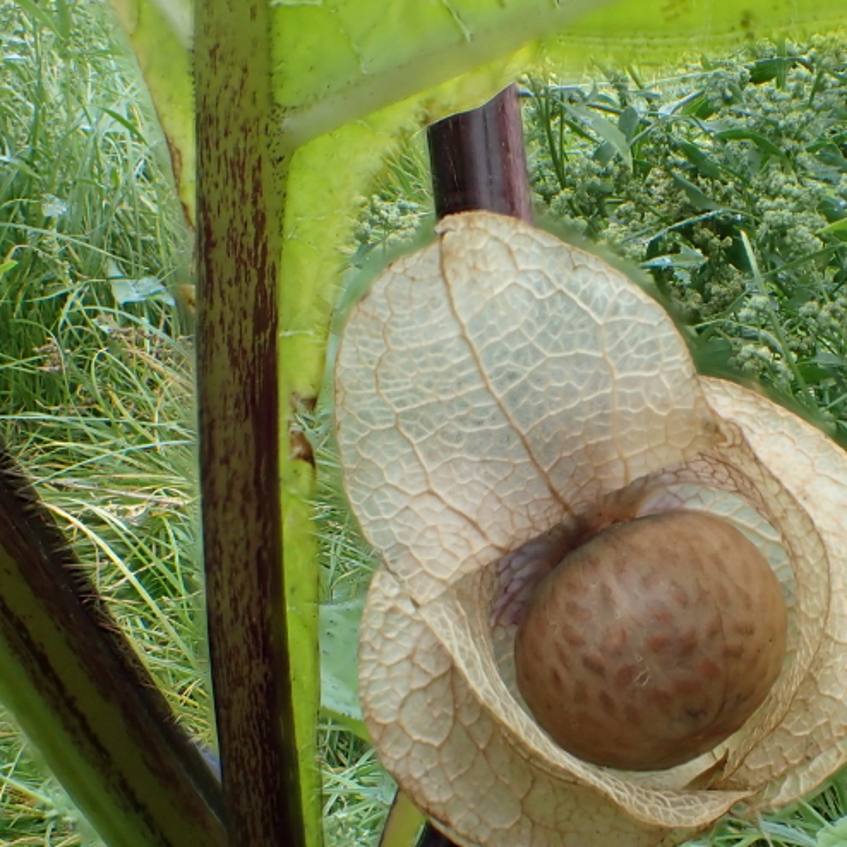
### How far is it from the fruit with mottled skin seen at x=652, y=642 over to pixel x=806, y=659 (inches)?
about 0.4 inches

### Between pixel x=287, y=78 and the fruit with mottled skin seen at x=652, y=642, what's closest to the camera?
pixel x=287, y=78

### How much distance separates the camera from the papery calyx husk seen at x=558, y=450 (inches)?
about 4.2 inches

### Guess how far pixel x=806, y=659 is from the lens. I need it in inches.
about 4.3 inches

### Estimate depth: pixel x=292, y=803. I need it in inches.
about 3.5 inches

### What distance separates pixel x=285, y=784 from the camera (inches)?
about 3.4 inches

### Tell me how far it is between the papery calyx husk seen at x=558, y=450 and pixel x=287, y=78. I need it in inches.
about 1.3 inches

